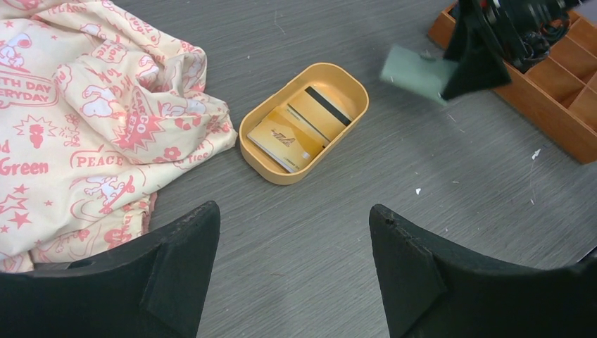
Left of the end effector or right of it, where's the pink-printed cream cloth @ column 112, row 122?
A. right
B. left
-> B
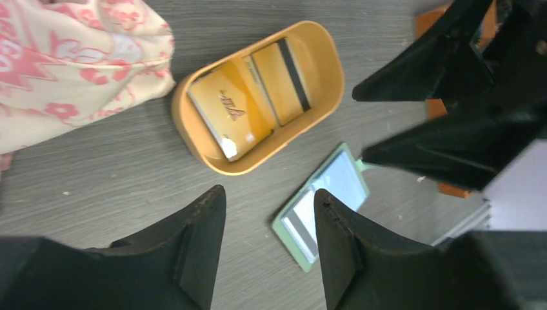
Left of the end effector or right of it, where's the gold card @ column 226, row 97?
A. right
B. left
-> B
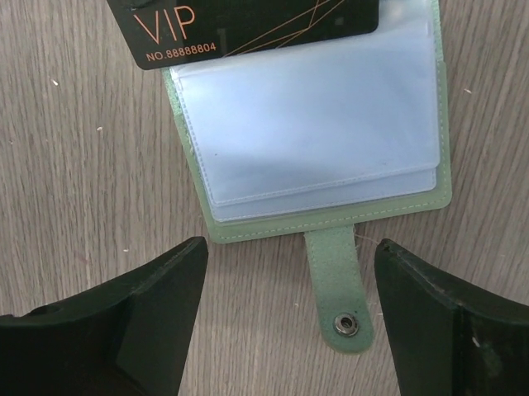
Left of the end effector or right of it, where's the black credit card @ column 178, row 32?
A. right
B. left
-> B
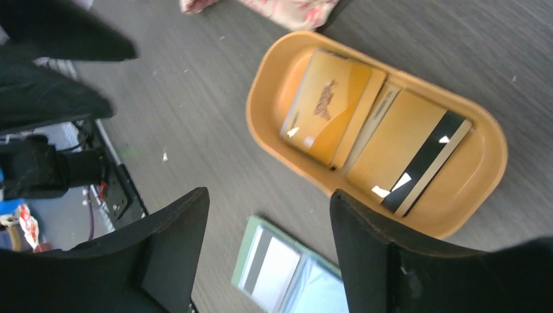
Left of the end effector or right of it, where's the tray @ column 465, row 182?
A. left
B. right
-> B
